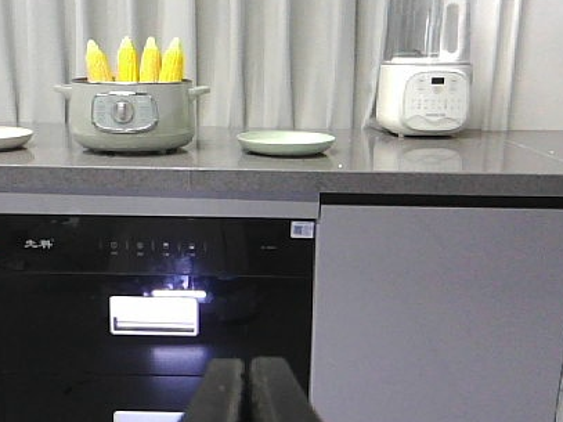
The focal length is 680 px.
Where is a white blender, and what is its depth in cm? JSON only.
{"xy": [425, 72], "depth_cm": 154.8}
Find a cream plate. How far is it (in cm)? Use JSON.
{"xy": [291, 147], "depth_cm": 129.6}
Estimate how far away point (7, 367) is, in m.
1.311
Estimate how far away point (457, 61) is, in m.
1.570
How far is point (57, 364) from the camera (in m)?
1.308
